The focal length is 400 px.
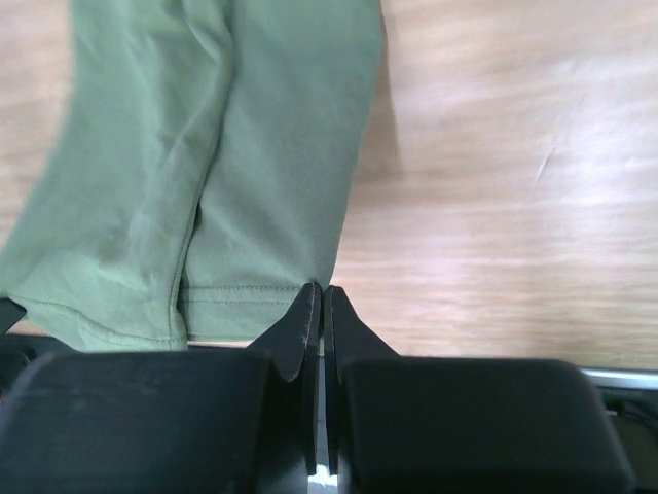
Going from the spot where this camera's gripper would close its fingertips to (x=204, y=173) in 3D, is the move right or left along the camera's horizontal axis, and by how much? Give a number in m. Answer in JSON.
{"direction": "left", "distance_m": 0.068}

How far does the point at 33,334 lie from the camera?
40.9 centimetres

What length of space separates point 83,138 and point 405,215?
220 mm

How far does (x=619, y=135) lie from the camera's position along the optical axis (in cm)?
20.1

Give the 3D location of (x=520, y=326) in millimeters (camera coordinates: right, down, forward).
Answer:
(119, 50, 250)

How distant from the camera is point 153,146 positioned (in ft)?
0.80

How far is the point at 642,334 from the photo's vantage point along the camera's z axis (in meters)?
0.23

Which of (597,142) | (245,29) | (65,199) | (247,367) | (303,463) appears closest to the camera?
(247,367)

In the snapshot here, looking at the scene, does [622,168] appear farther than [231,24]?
No

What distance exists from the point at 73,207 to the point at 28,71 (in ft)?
0.47

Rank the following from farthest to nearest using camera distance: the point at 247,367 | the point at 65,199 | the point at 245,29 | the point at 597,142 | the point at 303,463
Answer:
1. the point at 65,199
2. the point at 245,29
3. the point at 597,142
4. the point at 303,463
5. the point at 247,367

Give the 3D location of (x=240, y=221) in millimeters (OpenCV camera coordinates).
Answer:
(-47, -13, 209)

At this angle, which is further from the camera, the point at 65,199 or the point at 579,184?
the point at 65,199

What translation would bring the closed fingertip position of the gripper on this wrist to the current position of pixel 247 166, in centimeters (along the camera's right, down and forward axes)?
(-4.3, -6.2, 7.0)

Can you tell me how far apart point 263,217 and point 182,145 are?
0.223 ft

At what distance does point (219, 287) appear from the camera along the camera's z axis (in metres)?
0.20

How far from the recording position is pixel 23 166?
0.34 meters

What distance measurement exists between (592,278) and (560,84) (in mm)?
108

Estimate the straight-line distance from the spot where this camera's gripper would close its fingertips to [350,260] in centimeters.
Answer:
12.5

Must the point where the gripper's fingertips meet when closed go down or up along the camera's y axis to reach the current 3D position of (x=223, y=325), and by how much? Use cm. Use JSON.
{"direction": "down", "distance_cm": 2.0}

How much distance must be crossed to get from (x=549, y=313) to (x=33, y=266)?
1.017ft

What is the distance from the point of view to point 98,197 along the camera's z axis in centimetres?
25.1

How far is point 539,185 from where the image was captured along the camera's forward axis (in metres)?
0.22

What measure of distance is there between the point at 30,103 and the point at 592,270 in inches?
16.40

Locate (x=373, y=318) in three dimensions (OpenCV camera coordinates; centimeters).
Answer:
(3.0, 5.0, 28.1)

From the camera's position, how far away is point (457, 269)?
0.25 metres

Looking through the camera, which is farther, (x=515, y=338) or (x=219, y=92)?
(x=515, y=338)
